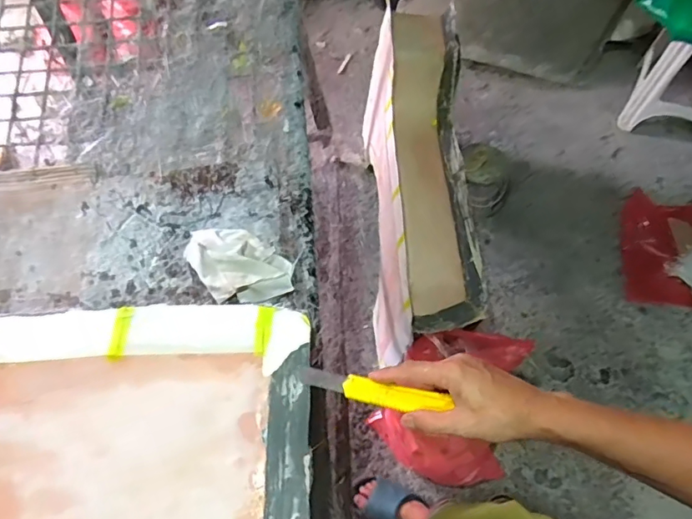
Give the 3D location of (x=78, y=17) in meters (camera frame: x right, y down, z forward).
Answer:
(-0.514, -0.464, 1.008)

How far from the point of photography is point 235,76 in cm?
93.4

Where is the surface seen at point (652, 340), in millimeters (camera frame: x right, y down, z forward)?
(896, 239, 1449)

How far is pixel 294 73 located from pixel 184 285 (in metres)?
0.426

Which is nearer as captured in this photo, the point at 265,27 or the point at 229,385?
the point at 229,385

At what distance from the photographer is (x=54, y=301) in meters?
0.763

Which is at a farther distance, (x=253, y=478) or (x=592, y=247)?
(x=592, y=247)

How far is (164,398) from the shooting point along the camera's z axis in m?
0.536

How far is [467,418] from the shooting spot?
1.401ft

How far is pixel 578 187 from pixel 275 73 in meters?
1.045

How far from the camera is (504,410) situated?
0.421 metres

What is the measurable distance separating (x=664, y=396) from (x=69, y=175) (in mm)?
1518

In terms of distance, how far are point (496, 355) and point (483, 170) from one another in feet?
2.211

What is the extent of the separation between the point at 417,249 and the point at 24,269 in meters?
0.720

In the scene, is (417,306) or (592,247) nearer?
(417,306)

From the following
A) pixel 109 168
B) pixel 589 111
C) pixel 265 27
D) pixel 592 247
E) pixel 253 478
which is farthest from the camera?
pixel 589 111

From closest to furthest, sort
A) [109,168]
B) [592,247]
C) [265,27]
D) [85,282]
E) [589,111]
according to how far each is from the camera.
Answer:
[85,282], [109,168], [265,27], [592,247], [589,111]

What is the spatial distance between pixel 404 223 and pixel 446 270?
140mm

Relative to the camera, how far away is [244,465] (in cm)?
49.9

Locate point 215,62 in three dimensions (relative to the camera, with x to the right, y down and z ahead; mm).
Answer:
(-237, -357, 945)

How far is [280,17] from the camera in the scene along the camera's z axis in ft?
3.160

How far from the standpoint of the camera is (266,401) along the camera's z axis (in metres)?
0.525

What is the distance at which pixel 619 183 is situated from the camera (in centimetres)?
166.8
